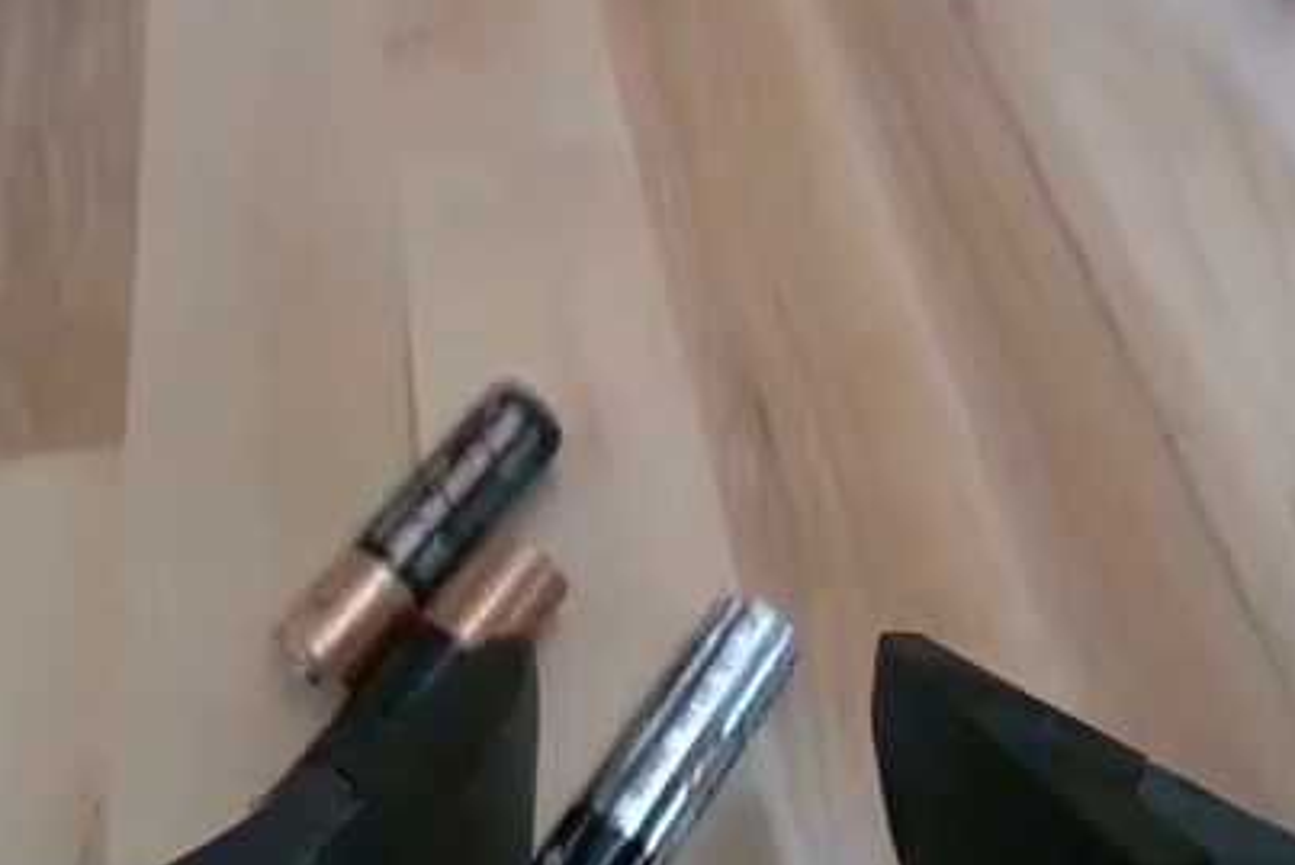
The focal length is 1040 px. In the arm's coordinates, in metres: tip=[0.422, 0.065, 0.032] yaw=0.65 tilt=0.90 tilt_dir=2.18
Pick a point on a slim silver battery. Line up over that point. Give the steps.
Slim silver battery: pixel (621, 834)
Where the gripper would land: (683, 750)
Gap right in the picture ≈ -0.008 m
Gap up in the picture ≈ -0.010 m
Picture right, in the arm's axes = (cos(yaw), sin(yaw)) = (cos(0.65), sin(0.65)) = (0.796, 0.605)
Picture up, in the arm's axes = (-sin(yaw), cos(yaw)) = (-0.605, 0.796)
Move = gap right × picture right + gap up × picture up = -0.008 × (0.796, 0.605) + (-0.010) × (-0.605, 0.796) = (0.000, -0.013) m
New position = tip + move = (0.422, 0.065) + (0.000, -0.013) = (0.422, 0.052) m
Length of the move = √(0.000² + (-0.013)²) = 0.013 m
Lined up to begin with (within 0.02 m)? 0.013 < 0.02, so yes
